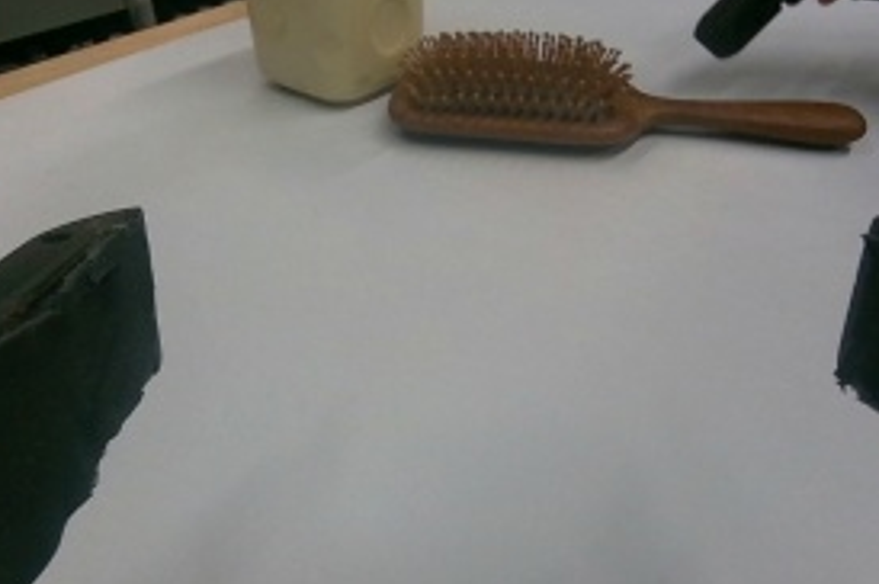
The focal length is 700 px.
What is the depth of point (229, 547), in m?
0.178
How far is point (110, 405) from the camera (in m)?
0.079
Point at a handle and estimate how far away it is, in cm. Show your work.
Location: (822, 123)
Edge pixels: (641, 114), (863, 126)
Size in the image = sqrt((863 - 641)^2 + (126 - 114)^2) = 222 px
True size: about 10.8 cm
Depth = focal length * true size / size in the image = 700 * 10.8 / 222 = 34.1 cm
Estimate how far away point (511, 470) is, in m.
0.197
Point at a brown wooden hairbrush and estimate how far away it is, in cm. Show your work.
Location: (495, 85)
Edge pixels: (400, 78), (855, 109)
Size in the image = sqrt((855 - 400)^2 + (109 - 78)^2) = 456 px
True size: about 23.1 cm
Depth = focal length * true size / size in the image = 700 * 23.1 / 456 = 35.5 cm
